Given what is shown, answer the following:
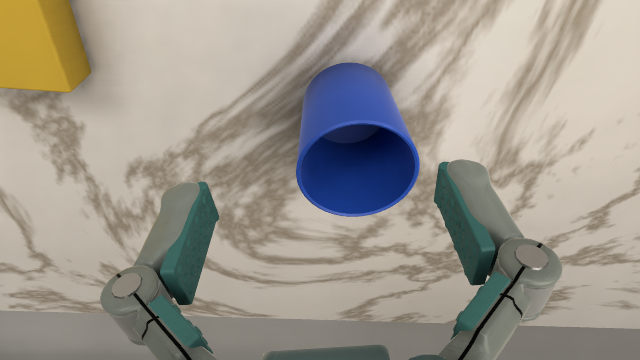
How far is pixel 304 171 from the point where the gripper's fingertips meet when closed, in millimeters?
105

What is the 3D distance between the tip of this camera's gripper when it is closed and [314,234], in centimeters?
24.4

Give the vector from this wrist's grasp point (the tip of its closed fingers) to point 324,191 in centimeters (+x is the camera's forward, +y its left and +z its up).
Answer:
(11.5, -0.2, -0.5)

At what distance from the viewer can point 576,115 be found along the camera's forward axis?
0.920ft

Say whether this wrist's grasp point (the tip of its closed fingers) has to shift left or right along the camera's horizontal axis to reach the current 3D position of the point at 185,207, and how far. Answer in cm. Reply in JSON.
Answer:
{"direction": "left", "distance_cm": 3.9}

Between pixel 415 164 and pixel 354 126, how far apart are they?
0.08 metres

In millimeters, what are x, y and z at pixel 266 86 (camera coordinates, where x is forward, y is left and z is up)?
(261, 37, 65)

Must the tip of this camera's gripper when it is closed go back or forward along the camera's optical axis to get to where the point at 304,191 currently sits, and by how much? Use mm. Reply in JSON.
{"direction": "forward", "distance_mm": 96}

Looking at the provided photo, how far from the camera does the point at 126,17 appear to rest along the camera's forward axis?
23.0 centimetres

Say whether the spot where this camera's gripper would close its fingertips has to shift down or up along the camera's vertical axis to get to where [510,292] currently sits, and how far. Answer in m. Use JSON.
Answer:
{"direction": "down", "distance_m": 0.021}

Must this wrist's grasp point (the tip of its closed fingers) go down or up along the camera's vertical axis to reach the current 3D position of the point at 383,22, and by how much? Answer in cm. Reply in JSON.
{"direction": "up", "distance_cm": 10.1}

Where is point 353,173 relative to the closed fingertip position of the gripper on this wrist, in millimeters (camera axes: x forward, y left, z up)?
(136, -22, 7)

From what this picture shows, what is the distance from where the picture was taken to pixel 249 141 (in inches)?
11.40

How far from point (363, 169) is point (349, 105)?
6.7 cm

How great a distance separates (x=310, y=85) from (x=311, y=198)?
80 millimetres

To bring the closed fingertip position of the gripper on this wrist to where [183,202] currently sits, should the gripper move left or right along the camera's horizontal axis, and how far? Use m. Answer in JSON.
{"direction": "left", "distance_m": 0.040}

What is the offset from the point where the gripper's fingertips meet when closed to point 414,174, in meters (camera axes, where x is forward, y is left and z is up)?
(0.090, -0.051, 0.006)

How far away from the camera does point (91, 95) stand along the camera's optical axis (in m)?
0.26

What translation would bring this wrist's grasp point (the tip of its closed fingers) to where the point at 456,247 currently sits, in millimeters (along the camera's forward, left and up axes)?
(-17, -36, -16)

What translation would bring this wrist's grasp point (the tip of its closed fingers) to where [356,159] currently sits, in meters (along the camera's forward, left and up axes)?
(0.146, -0.025, 0.017)
